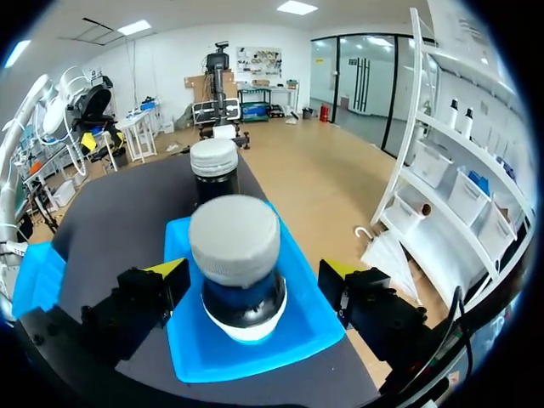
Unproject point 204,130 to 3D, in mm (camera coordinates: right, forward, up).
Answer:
(-944, 2690, 1121)

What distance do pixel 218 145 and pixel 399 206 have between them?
1334 mm

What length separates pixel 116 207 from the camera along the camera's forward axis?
375 mm

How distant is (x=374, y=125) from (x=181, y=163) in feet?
11.395

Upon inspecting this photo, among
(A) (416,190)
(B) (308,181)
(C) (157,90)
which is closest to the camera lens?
(A) (416,190)

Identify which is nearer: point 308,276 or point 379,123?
point 308,276

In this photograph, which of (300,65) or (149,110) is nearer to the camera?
(149,110)

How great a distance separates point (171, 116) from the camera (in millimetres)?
3363

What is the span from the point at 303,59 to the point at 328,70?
0.776m

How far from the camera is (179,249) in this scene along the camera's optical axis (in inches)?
9.82

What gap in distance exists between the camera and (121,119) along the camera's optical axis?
2.897 meters

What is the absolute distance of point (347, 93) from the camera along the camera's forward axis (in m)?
3.045

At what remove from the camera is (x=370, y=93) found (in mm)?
2523

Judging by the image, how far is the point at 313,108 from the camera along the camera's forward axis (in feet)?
13.572

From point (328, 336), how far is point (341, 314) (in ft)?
0.338

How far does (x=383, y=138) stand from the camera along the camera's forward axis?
2591mm

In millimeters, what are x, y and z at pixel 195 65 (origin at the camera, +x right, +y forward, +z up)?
(-1446, 2881, 2892)

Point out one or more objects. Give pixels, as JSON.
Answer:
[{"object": "bottle", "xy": [235, 255]}]
